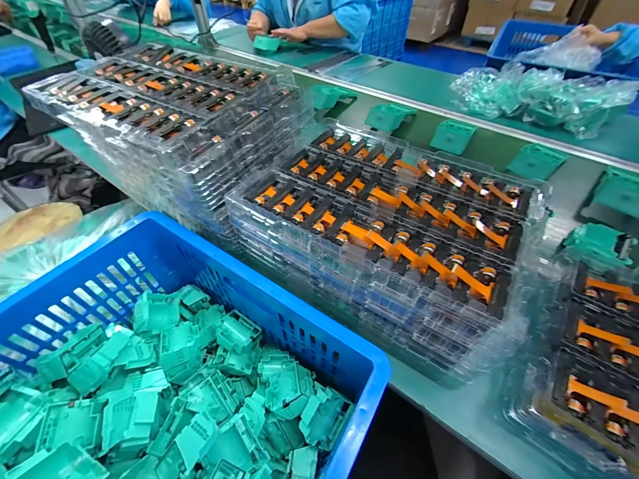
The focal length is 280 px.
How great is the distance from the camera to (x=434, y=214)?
1.222 feet

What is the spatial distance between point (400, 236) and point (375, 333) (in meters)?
0.145

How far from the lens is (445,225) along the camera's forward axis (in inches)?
14.37

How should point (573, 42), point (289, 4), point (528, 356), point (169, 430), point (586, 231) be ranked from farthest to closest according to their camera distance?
point (289, 4) → point (573, 42) → point (586, 231) → point (169, 430) → point (528, 356)

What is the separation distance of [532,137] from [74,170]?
182.3 centimetres

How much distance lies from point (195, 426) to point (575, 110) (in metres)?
1.205

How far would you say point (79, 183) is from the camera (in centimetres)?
133.1

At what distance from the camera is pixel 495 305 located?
0.284 m

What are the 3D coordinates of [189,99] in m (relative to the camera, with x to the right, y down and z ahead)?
(-0.210, -0.227, 0.455)

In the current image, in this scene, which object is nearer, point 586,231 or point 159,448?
point 159,448

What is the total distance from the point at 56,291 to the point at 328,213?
0.432 m

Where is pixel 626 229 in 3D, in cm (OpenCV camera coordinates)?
(70.4, -2.4, 64.6)

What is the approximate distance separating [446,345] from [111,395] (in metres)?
0.465

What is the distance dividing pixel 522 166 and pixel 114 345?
0.897 m

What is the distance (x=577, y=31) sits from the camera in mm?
1073

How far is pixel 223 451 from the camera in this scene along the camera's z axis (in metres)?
0.408

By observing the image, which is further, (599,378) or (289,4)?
(289,4)

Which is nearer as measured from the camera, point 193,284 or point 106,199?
point 193,284

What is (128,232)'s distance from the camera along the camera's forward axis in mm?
479

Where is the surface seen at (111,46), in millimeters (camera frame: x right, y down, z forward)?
(-530, -493, 716)

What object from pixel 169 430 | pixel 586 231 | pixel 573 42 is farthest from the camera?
pixel 573 42

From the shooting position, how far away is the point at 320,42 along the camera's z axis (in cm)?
136.0

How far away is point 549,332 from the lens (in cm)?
36.3
